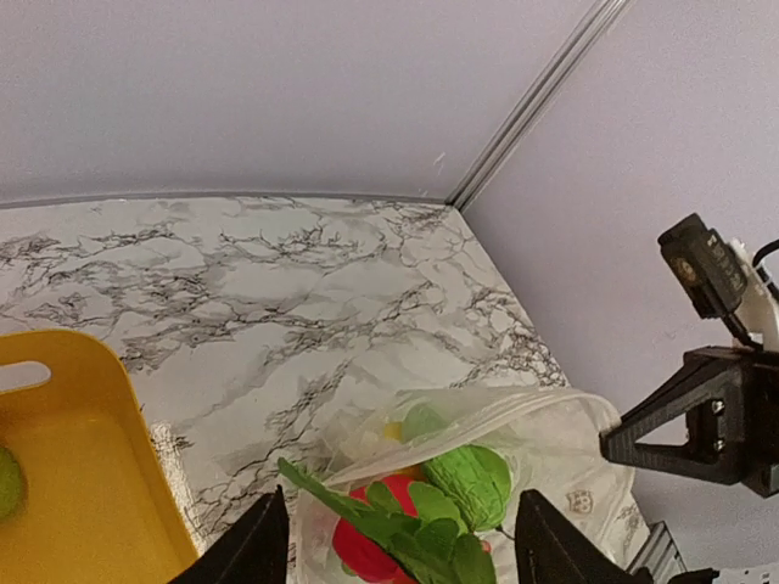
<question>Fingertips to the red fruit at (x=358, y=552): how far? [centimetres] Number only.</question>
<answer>16.7</answer>
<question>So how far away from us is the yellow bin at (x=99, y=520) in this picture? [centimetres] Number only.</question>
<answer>23.3</answer>
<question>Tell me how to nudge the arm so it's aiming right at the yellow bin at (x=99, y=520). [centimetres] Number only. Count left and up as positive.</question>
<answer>[23.7, -16.8]</answer>
